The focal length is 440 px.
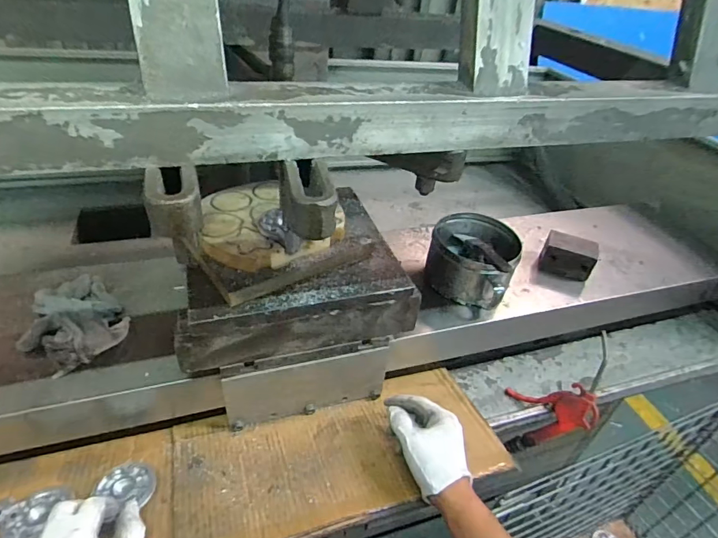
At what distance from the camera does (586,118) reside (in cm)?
37.4

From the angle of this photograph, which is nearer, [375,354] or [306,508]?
[306,508]

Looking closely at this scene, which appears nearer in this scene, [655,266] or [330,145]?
[330,145]

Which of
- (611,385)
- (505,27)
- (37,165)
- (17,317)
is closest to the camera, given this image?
(37,165)

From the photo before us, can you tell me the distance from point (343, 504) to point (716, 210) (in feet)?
2.829

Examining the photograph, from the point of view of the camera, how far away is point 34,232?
0.904m

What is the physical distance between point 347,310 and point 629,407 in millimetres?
1695

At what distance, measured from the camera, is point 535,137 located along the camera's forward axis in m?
0.373

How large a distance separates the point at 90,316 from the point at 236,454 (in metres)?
0.244

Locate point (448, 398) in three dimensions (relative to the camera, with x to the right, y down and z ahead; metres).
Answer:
(0.135, 0.195, 0.662)

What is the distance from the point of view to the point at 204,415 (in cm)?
59.4

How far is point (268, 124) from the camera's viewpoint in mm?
292

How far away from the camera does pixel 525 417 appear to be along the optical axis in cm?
65.6

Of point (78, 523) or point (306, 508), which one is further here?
point (306, 508)

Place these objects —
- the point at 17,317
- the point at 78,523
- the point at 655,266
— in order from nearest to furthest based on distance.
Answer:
the point at 78,523
the point at 17,317
the point at 655,266

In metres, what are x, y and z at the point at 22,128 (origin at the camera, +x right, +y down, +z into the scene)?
(-0.188, -0.079, 0.248)

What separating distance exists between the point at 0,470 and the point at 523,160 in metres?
1.314

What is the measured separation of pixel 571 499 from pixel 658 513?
1.697 ft

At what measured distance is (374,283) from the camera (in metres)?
0.521

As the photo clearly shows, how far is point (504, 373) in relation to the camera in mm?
750

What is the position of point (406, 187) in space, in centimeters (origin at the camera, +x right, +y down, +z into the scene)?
(12.9, -21.8, 118.6)

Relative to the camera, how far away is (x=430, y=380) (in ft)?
2.263

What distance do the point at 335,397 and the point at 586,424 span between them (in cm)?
37.0
